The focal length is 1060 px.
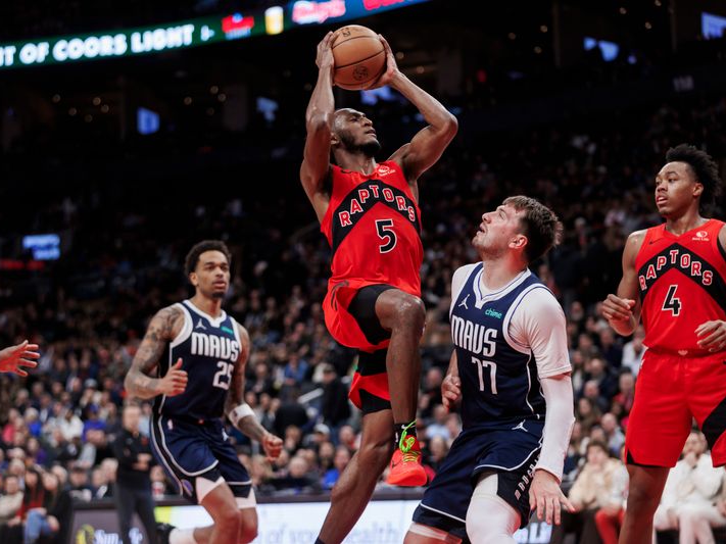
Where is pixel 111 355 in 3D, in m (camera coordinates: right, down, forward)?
(-5.15, 1.72, 21.68)

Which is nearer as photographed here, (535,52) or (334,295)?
(334,295)

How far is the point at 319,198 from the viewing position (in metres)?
6.16

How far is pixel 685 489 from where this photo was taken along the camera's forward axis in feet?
33.0

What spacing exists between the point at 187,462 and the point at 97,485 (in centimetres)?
794

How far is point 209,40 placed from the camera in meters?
25.5

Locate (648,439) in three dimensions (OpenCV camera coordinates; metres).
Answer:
(1.62, 0.95, 6.01)

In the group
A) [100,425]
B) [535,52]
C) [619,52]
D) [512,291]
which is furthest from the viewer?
[535,52]

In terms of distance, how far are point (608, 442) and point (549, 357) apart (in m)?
7.03

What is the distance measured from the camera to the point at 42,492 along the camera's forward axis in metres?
14.5

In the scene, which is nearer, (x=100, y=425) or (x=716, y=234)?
(x=716, y=234)

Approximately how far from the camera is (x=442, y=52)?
29996mm

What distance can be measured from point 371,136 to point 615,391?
7.40 meters

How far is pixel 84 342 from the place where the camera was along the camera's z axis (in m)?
23.6

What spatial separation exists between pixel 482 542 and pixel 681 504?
18.9 feet

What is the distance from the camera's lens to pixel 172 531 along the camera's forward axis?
318 inches

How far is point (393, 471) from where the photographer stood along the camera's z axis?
5.34m

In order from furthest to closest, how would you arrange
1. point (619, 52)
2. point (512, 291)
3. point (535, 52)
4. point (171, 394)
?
point (535, 52), point (619, 52), point (171, 394), point (512, 291)

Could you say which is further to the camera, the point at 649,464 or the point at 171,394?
the point at 171,394

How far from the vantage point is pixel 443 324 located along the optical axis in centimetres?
1725

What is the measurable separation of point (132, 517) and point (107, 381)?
8.44 metres

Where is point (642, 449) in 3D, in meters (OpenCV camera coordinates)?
(1.58, 1.01, 6.02)

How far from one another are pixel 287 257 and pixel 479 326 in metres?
18.0
